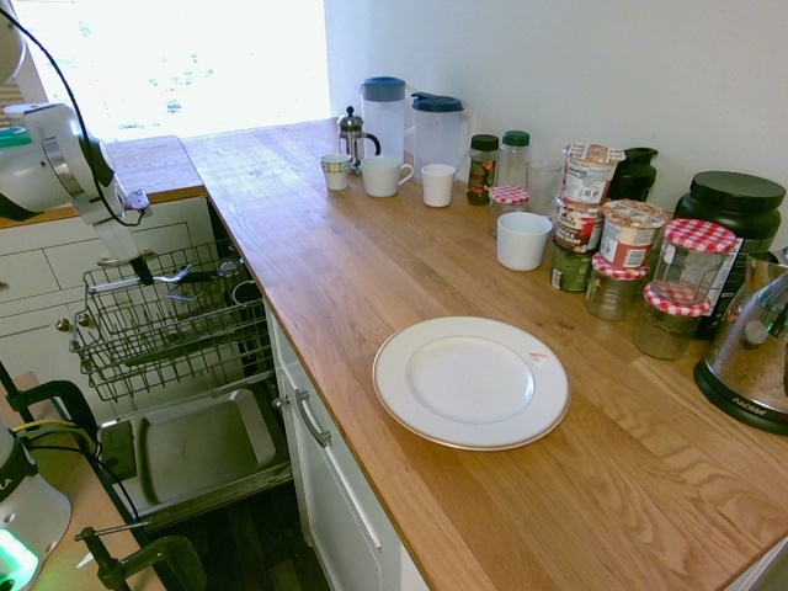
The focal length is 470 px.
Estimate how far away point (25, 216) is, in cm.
71.4
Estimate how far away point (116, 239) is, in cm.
81.3
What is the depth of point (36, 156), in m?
0.687
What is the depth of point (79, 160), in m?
0.703
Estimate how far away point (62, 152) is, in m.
0.696
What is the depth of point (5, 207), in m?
0.684
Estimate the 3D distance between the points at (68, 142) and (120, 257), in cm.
20.6
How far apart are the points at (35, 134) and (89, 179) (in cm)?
12.9
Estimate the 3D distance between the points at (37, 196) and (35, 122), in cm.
12.8
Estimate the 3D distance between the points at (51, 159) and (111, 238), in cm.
15.7
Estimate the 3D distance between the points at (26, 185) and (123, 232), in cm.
15.5
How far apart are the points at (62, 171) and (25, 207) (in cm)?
7.8
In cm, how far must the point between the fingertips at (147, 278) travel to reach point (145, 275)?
1.9
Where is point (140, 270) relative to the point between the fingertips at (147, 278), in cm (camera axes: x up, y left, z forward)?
1.6, -0.3, -2.9
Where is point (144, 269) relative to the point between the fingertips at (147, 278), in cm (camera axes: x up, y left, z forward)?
1.9, -0.9, -2.7
